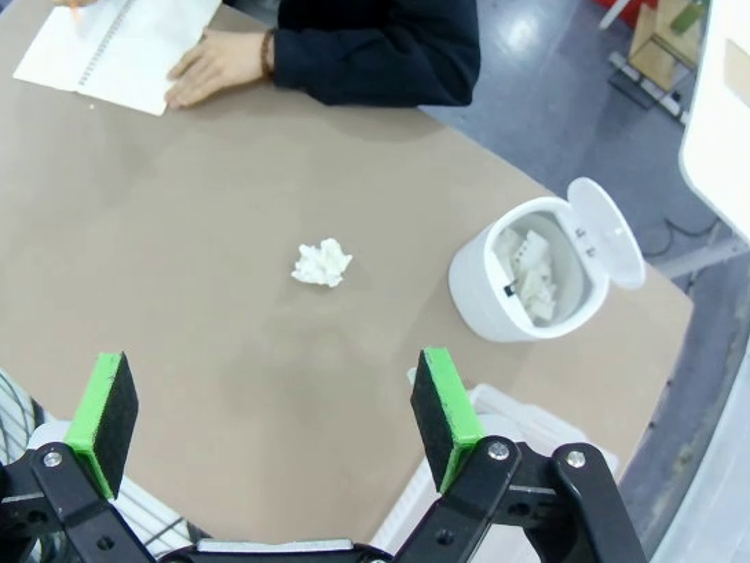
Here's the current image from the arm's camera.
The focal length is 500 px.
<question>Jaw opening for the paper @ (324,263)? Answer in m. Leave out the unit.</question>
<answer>0.056</answer>
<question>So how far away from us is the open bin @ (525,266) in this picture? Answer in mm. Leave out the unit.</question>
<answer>530</answer>
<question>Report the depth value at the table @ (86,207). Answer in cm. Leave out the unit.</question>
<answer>60.5</answer>
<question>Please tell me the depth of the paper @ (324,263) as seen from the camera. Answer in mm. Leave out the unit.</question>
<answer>588</answer>
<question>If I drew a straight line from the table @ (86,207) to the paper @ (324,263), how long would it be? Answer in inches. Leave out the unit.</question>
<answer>12.5</answer>
